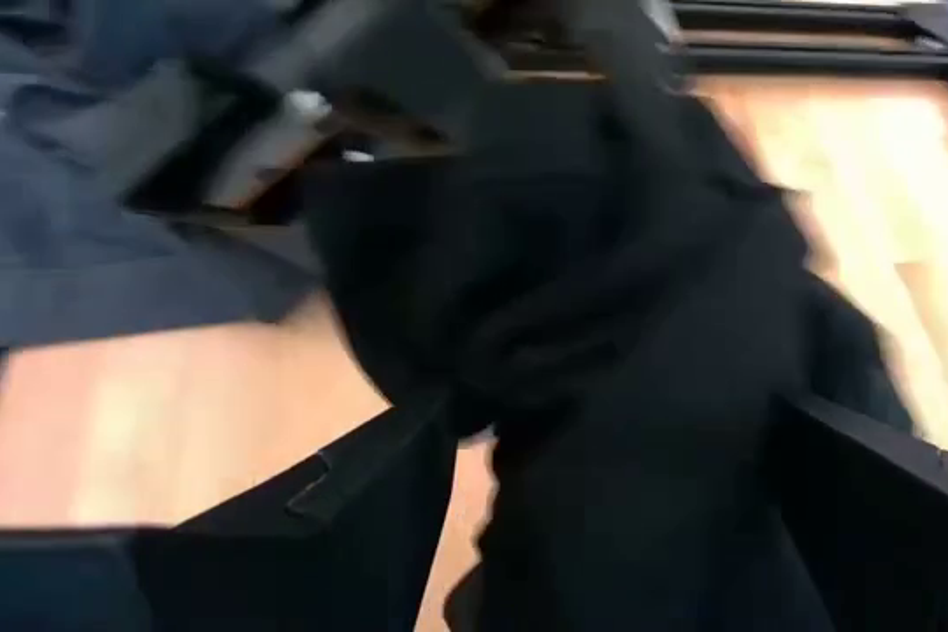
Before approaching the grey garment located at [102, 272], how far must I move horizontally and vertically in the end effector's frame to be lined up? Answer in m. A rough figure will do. left: 0.26 m and down: 0.03 m
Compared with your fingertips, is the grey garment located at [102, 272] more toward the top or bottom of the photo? top
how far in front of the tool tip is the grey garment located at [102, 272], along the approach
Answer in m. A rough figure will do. about 0.20 m
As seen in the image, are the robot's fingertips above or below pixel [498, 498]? above
